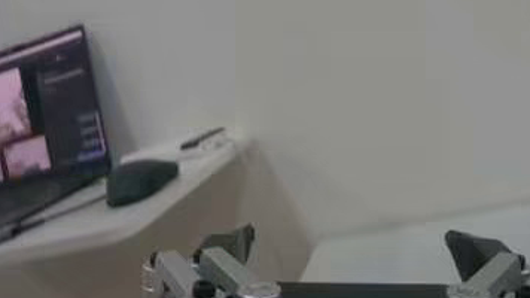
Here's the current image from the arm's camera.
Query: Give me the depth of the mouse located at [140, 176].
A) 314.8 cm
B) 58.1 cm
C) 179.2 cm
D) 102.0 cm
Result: B
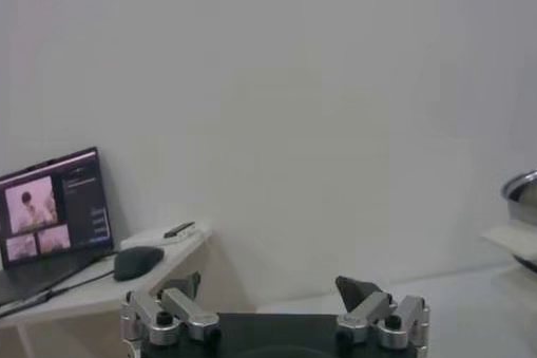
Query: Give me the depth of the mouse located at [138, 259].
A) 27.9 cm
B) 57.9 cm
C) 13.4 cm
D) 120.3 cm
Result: B
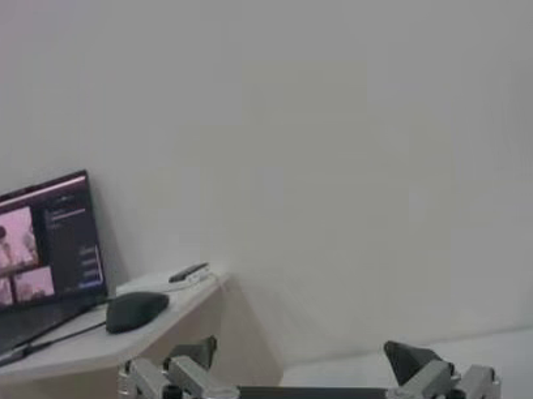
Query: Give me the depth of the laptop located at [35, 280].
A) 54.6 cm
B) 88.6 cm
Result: B
